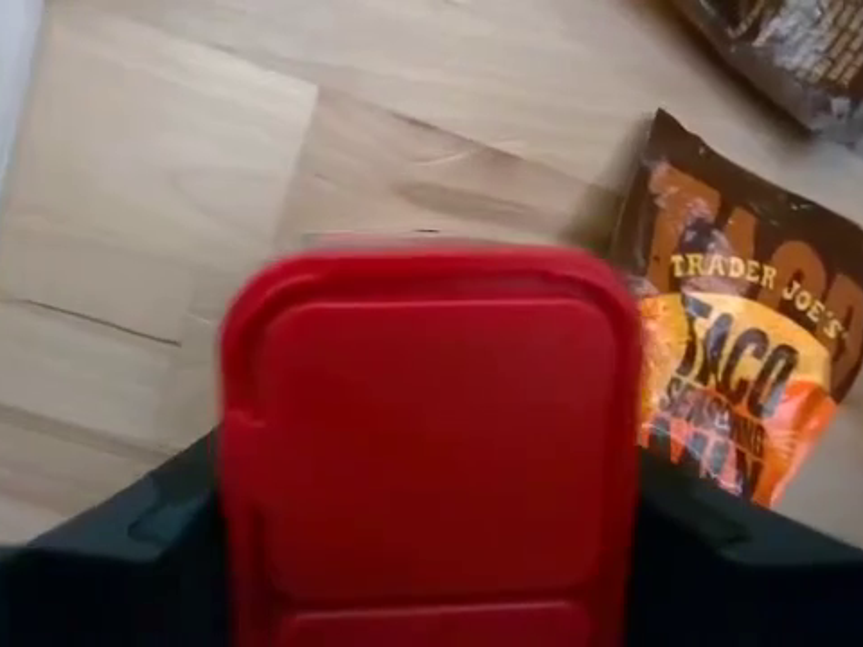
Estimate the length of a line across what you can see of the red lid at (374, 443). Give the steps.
True size ≈ 4.9 cm
Edge pixels: (220, 443), (635, 443)
Size in pixels = 635 − 220 = 415 px
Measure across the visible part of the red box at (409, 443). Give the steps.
True size ≈ 4.9 cm
Edge pixels: (220, 443), (635, 443)
Size in pixels = 635 − 220 = 415 px
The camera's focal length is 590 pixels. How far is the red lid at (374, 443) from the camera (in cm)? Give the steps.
Distance from the camera = focal length × true size ÷ size in pixels = 590 × 4.9 ÷ 415 = 7.0 cm
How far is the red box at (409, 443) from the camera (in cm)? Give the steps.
Distance from the camera = focal length × true size ÷ size in pixels = 590 × 4.9 ÷ 415 = 7.0 cm
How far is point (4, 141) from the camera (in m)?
0.137
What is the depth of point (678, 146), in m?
0.141
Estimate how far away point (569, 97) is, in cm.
14.3
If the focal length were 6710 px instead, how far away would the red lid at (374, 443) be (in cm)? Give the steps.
Distance from the camera = focal length × true size ÷ size in pixels = 6710 × 4.9 ÷ 415 = 79.2 cm
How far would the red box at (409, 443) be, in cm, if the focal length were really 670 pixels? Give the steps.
Distance from the camera = focal length × true size ÷ size in pixels = 670 × 4.9 ÷ 415 = 7.9 cm
